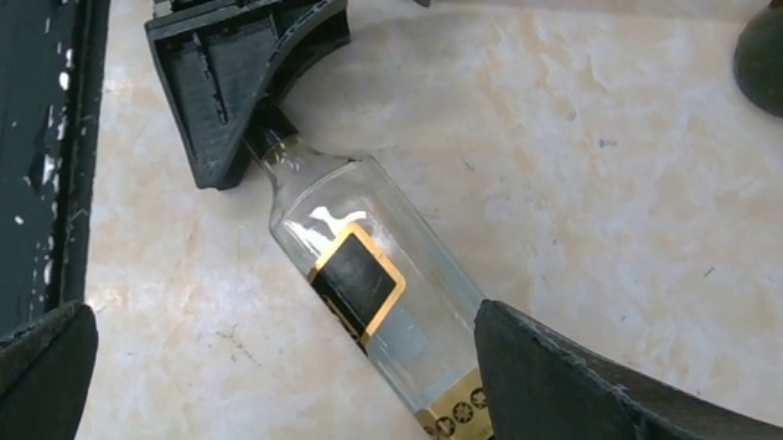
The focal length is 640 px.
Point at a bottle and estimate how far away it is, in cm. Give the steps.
Location: (355, 239)
Endpoints: (358, 347), (460, 266)
Size in the image = √((460 − 358)² + (347 − 266)²) = 130 px
Physical size ≈ 6.5 cm
Distance from the camera = focal length × physical size / size in the image = 640 × 6.5 / 130 = 32.0 cm
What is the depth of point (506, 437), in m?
0.128
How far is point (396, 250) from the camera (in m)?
0.306
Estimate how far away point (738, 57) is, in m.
0.366
